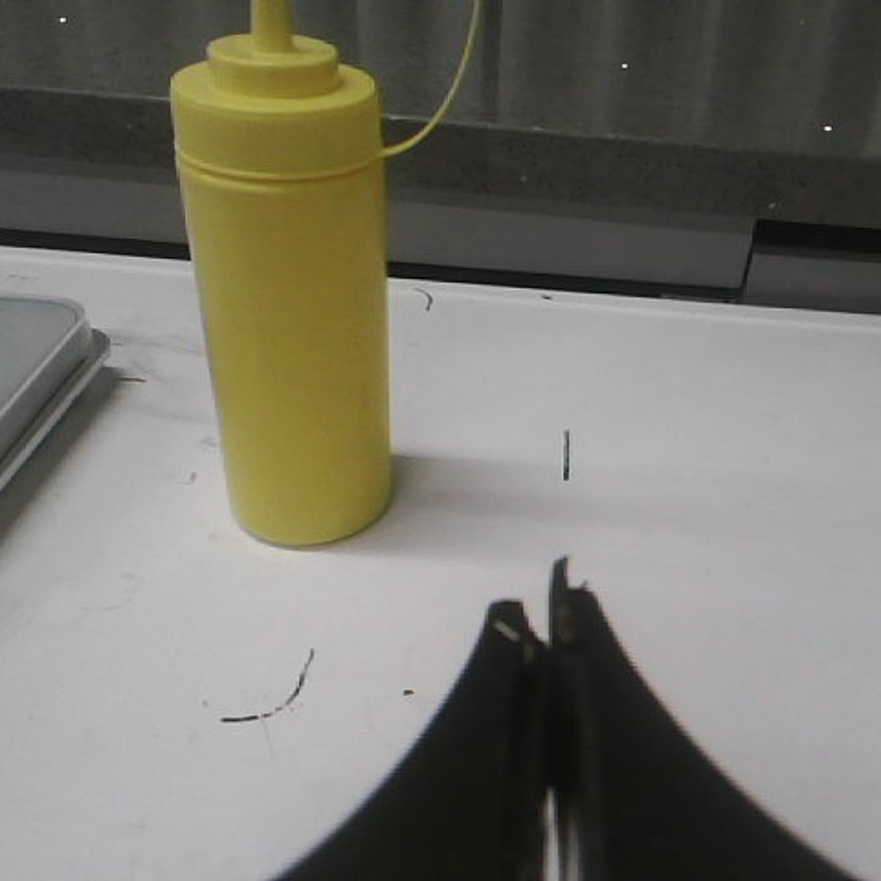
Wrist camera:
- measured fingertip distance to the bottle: 19.5 centimeters
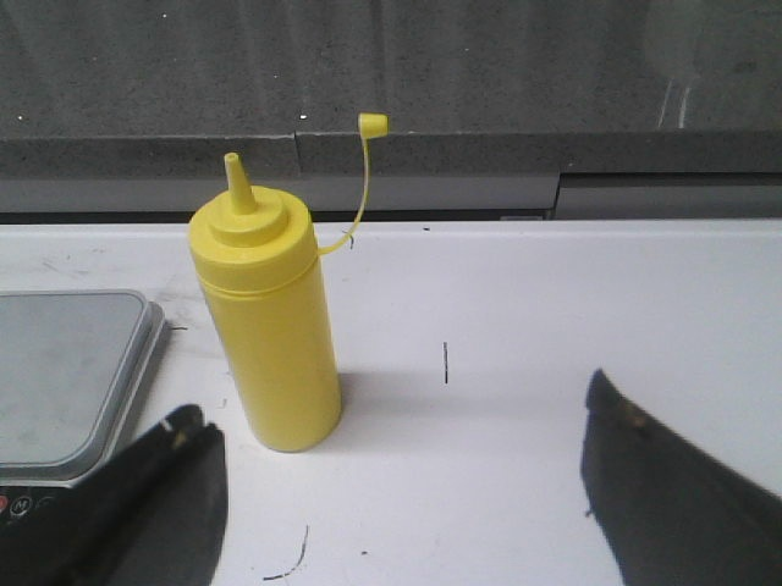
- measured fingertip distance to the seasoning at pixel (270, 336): 20.4 centimeters
